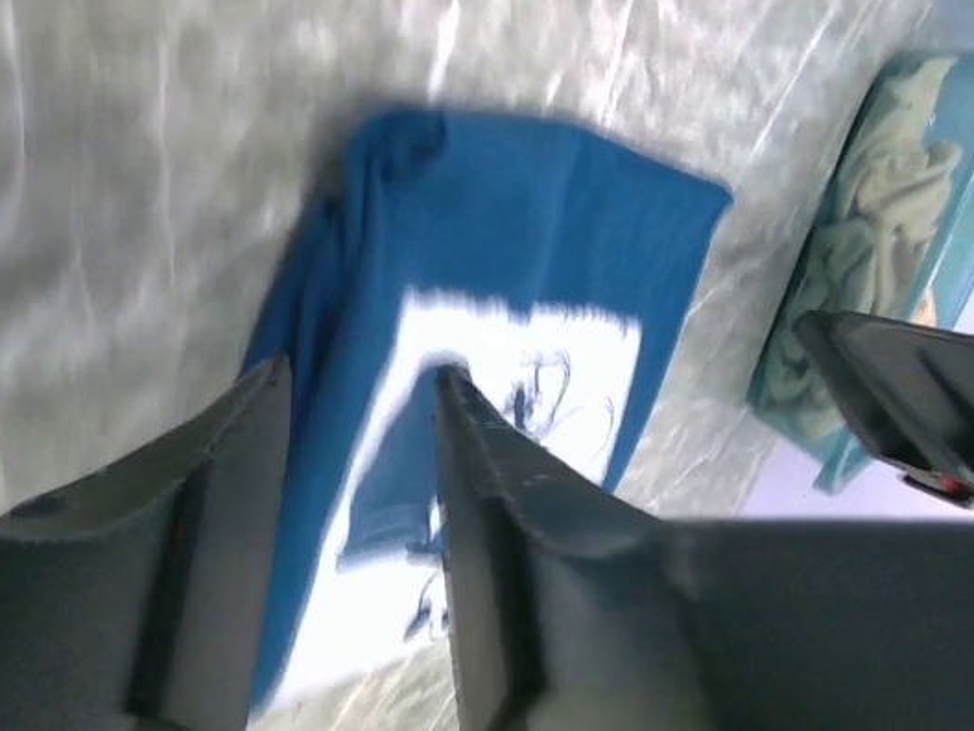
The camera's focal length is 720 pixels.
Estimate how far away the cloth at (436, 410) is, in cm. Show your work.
Real span ≈ 21.6 cm
Edge pixels: (335, 682), (546, 120)
Span in pixels = √((546 - 335)² + (682 - 120)²) = 600 px
Depth = focal length × real span / span in pixels = 720 × 21.6 / 600 = 25.9 cm
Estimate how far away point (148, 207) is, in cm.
18.1
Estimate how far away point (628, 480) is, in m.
0.485
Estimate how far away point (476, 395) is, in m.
0.121
